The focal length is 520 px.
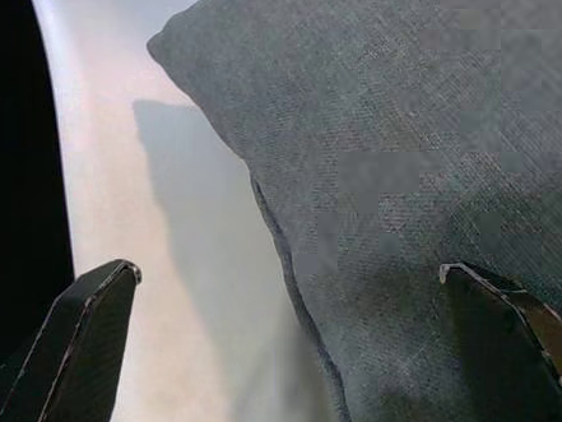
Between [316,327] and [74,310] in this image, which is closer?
[74,310]

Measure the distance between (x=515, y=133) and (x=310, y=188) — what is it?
0.209 ft

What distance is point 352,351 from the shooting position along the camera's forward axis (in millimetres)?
145

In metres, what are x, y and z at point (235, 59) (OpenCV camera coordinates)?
(-0.018, -0.060, 0.205)

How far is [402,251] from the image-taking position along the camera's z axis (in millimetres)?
130

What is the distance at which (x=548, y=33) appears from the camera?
0.404 ft

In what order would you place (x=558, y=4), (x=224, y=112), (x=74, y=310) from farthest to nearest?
(x=224, y=112), (x=558, y=4), (x=74, y=310)

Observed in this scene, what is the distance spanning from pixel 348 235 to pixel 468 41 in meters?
0.060

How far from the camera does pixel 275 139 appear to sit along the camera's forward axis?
182 mm

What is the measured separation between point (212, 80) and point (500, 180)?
0.440ft

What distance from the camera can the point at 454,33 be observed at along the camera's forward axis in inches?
5.52

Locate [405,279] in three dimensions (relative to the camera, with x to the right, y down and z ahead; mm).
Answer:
(31, 17, 129)

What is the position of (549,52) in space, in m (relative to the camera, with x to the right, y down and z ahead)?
(0.061, -0.036, 0.121)

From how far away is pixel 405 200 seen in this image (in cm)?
13.1

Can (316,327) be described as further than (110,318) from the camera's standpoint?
Yes

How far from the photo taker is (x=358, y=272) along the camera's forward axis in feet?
0.464

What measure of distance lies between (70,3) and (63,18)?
0.040ft

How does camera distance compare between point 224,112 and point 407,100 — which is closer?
point 407,100

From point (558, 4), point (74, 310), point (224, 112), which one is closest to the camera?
point (74, 310)

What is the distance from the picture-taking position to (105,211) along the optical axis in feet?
1.085

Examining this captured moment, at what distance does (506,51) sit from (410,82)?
25mm

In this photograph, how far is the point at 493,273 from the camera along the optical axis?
106mm

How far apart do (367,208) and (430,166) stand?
2.1cm
